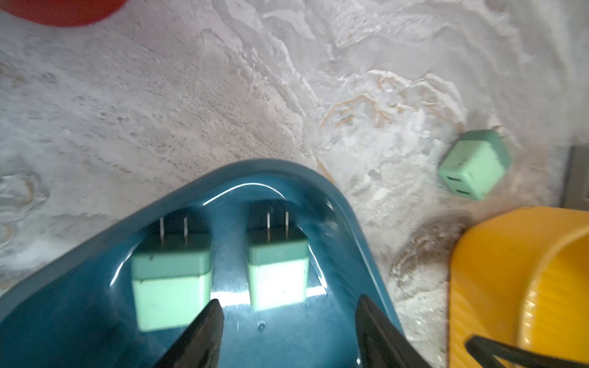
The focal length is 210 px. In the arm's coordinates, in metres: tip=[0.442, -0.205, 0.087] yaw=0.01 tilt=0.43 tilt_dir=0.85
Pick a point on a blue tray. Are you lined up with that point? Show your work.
Blue tray: at (68, 312)
Spot straight below the gripper: (271, 261)
Offset right in the picture ≈ -0.111 m
Offset up in the picture ≈ -0.014 m
Picture right, in the arm's axes = (cos(yaw), sin(yaw)) = (cos(0.01), sin(0.01)) = (1.000, 0.010)
Picture up, in the arm's axes = (-sin(yaw), cos(yaw)) = (-0.010, 1.000)
Move = offset right × picture right + offset up × picture up = -0.111 × (1.000, 0.010) + (-0.014) × (-0.010, 1.000) = (-0.111, -0.015) m
Goal = tip + move = (0.442, -0.205) + (-0.111, -0.015) = (0.331, -0.220) m
Distance to move = √((-0.111)² + (-0.015)²) = 0.112 m
Lined up (within 0.02 m)? 0.112 ≥ 0.02, so no
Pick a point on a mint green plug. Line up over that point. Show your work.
Mint green plug: at (473, 167)
Spot straight below the gripper: (271, 261)
Offset right in the picture ≈ 0.170 m
Offset up in the picture ≈ 0.052 m
Picture right, in the arm's axes = (cos(yaw), sin(yaw)) = (cos(0.01), sin(0.01)) = (1.000, 0.010)
Picture up, in the arm's axes = (-sin(yaw), cos(yaw)) = (-0.010, 1.000)
Move = offset right × picture right + offset up × picture up = 0.170 × (1.000, 0.010) + 0.052 × (-0.010, 1.000) = (0.169, 0.054) m
Goal = tip + move = (0.442, -0.205) + (0.169, 0.054) = (0.611, -0.151) m
Distance to move = √(0.169² + 0.054²) = 0.177 m
Lined up already (within 0.02 m)? 0.177 ≥ 0.02, so no
